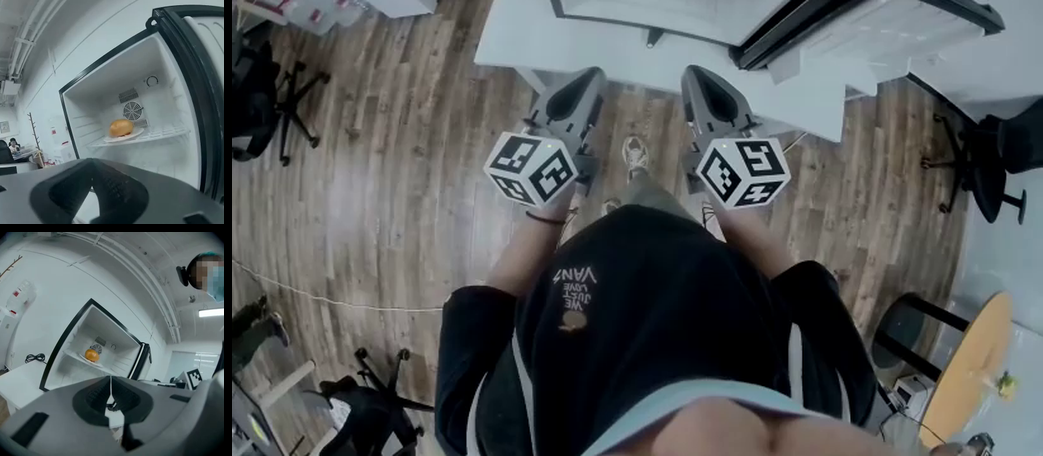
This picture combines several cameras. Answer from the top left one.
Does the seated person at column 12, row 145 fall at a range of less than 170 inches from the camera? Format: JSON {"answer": true}
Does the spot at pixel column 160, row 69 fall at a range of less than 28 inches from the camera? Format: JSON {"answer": true}
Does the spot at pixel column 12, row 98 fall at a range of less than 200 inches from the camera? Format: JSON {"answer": true}
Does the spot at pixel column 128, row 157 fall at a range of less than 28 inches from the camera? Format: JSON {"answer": true}
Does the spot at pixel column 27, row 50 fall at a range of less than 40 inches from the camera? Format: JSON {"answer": false}
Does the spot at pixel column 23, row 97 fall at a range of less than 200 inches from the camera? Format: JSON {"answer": true}
